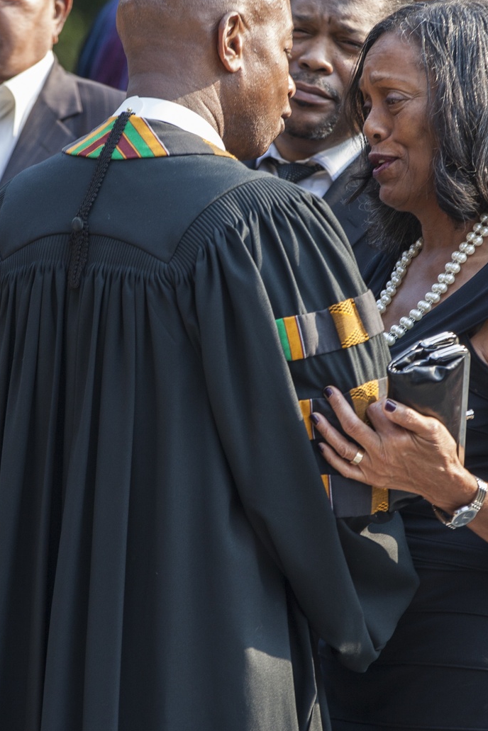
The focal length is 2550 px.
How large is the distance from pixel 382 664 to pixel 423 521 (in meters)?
0.30

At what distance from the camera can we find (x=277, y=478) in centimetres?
437

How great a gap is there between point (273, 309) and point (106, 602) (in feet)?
1.90

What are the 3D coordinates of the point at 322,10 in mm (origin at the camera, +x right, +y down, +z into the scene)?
(239, -1081, 7763)

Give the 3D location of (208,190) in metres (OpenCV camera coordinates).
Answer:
(-0.06, -0.30, 4.39)

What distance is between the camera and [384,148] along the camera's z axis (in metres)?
5.60

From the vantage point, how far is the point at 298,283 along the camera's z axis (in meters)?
4.45

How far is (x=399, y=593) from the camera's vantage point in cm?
483

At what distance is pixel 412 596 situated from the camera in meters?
4.92

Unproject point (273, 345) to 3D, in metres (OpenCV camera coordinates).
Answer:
(0.05, -0.03, 4.33)

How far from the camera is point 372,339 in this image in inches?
180

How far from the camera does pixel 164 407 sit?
4349mm

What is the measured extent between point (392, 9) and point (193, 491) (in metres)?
3.78

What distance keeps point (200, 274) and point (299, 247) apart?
0.23 m

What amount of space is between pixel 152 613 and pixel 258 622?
0.19m

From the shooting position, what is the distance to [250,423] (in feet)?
14.3

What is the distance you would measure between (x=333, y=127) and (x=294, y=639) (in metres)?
3.45

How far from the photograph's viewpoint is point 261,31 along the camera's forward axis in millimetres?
4848
